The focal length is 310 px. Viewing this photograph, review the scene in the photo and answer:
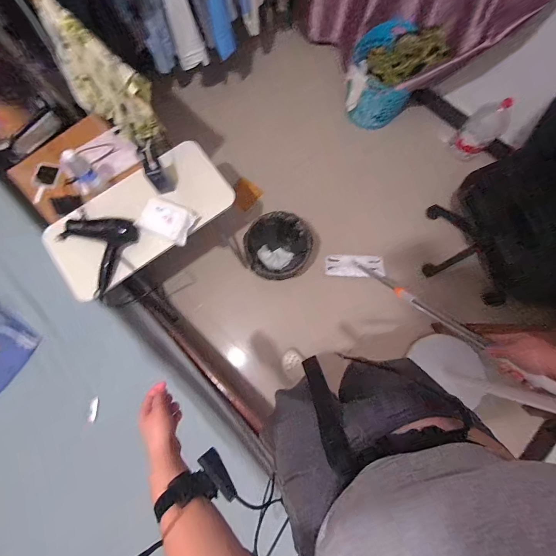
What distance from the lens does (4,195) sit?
1005 mm

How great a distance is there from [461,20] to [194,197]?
1321mm

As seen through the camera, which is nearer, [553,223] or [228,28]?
[553,223]

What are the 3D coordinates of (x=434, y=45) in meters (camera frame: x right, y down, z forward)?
(0.702, -1.051, 1.346)

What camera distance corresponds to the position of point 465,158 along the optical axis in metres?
1.77

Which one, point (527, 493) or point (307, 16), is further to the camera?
point (307, 16)

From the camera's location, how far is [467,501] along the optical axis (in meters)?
0.23

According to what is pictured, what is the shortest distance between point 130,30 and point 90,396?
1.39 m

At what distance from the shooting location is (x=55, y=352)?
3.089 feet

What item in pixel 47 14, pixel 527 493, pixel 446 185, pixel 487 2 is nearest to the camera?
pixel 527 493

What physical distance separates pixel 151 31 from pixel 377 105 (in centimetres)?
107.4

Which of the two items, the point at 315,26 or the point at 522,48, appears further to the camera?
the point at 315,26

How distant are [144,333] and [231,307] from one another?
53.1 centimetres

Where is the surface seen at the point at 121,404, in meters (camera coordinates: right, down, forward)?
(-0.545, 0.435, 1.064)

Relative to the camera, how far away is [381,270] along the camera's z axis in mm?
1401

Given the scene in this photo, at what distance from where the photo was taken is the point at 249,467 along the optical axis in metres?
0.89

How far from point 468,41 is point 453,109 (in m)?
0.36

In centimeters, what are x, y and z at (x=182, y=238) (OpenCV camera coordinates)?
(-29.8, -12.5, 93.3)

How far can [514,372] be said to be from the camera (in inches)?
18.70

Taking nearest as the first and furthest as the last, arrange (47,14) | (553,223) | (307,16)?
(47,14) < (553,223) < (307,16)

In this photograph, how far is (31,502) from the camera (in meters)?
0.89

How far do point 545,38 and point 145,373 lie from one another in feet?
6.19

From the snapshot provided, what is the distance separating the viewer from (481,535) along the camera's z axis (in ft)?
0.67
